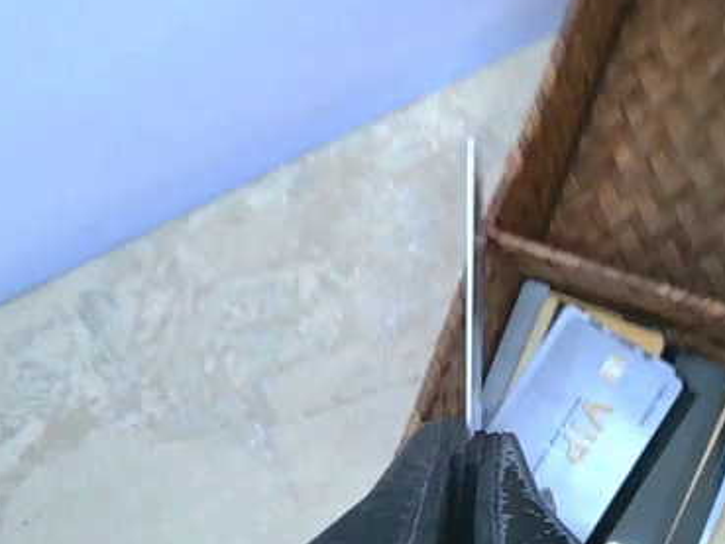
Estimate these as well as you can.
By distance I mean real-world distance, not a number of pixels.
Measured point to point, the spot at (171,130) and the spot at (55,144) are 0.05 m apart.
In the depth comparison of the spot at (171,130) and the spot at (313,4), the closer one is the spot at (313,4).
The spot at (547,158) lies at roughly 0.33 m from the camera.
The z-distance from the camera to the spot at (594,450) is 0.31 m.
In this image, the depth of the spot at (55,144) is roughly 0.38 m.
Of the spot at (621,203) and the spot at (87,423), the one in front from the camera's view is the spot at (621,203).
